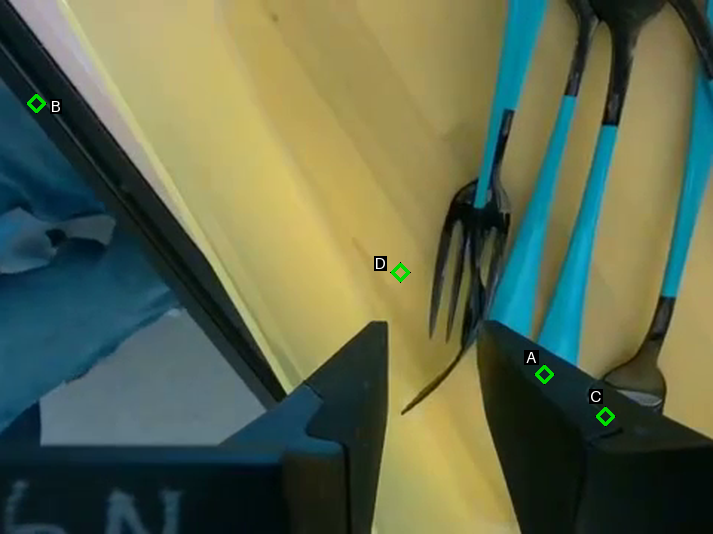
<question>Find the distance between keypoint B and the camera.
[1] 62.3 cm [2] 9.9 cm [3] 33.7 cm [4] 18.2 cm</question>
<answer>[4]</answer>
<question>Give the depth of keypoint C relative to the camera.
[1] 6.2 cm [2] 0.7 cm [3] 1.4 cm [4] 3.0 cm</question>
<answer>[1]</answer>
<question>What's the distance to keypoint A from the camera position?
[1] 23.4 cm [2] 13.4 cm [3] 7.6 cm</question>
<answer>[3]</answer>
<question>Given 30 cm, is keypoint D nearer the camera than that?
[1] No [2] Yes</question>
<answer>[2]</answer>
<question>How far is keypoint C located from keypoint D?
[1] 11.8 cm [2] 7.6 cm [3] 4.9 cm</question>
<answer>[1]</answer>
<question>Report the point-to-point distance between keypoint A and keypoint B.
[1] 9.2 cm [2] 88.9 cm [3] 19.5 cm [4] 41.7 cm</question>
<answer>[3]</answer>
